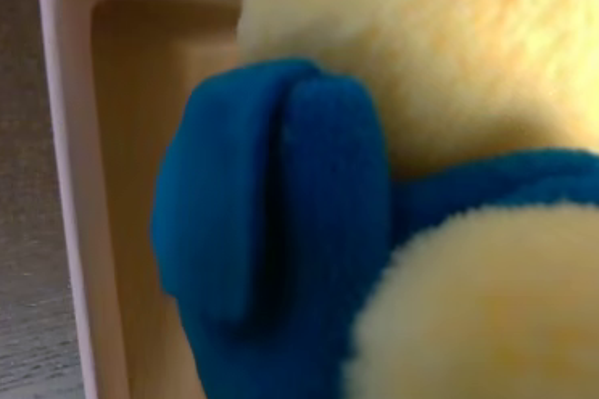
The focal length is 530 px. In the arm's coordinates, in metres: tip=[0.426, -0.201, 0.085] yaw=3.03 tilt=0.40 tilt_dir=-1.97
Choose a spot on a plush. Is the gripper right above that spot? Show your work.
Plush: pixel (337, 158)
Going straight down, the gripper lands at: (339, 228)
Gap right in the picture ~ -0.007 m
Gap up in the picture ~ 0.035 m
Picture right, in the arm's axes = (cos(yaw), sin(yaw)) = (cos(3.03), sin(3.03)) = (-0.994, 0.111)
Picture up, in the arm's axes = (-sin(yaw), cos(yaw)) = (-0.111, -0.994)
Move = gap right * picture right + gap up * picture up = -0.007 * (-0.994, 0.111) + 0.035 * (-0.111, -0.994) = (0.003, -0.036) m
Goal = tip + move = (0.426, -0.201) + (0.003, -0.036) = (0.429, -0.237) m
Length of the move = sqrt(0.003**2 + (-0.036)**2) = 0.036 m
Lined up (within 0.02 m)? 0.036 >= 0.02, so no
